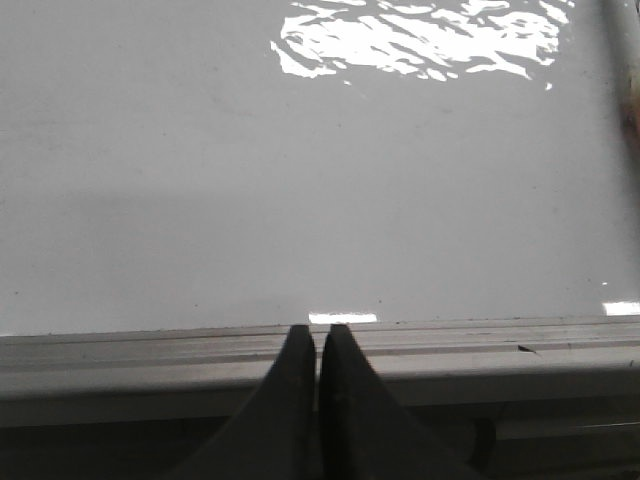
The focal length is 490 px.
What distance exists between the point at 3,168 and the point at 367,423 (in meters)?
0.176

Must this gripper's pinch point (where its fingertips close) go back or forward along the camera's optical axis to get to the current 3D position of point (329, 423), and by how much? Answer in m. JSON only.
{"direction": "back", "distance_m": 0.028}

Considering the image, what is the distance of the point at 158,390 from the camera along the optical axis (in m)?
0.149

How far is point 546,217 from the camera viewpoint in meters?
0.222

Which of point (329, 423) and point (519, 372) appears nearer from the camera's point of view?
point (329, 423)

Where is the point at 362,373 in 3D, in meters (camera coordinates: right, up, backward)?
(0.008, -0.028, -0.089)

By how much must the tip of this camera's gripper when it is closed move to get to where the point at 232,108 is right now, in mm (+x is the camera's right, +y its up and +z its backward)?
(-37, 80, -92)

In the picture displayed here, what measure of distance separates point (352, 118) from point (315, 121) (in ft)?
0.056

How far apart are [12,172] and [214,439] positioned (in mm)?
161

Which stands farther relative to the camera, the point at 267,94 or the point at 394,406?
the point at 267,94

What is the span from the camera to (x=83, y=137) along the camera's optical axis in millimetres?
194

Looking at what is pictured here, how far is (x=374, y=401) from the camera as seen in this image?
0.081 m

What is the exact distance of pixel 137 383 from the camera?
14.8 cm

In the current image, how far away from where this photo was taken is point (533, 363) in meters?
0.172

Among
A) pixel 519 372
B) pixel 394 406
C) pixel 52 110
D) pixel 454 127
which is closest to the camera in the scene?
pixel 394 406

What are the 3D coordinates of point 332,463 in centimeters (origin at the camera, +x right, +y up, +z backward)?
(0.2, -4.1, -8.3)

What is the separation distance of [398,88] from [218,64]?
0.081 metres

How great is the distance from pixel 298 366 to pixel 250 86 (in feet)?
0.495

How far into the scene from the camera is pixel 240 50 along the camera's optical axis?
8.52 inches

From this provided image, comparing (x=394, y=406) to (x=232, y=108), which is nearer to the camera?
(x=394, y=406)

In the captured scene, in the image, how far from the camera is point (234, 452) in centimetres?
6.6

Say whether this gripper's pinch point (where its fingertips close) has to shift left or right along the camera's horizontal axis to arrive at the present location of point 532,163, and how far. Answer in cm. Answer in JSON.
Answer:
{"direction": "right", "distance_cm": 9.8}

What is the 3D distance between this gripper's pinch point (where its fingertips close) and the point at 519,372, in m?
0.088

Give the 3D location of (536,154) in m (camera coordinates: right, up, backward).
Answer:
(0.100, 0.030, -0.230)

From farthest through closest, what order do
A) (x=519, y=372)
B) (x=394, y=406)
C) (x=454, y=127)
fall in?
1. (x=454, y=127)
2. (x=519, y=372)
3. (x=394, y=406)

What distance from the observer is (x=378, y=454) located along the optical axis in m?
0.066

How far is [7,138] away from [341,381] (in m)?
0.171
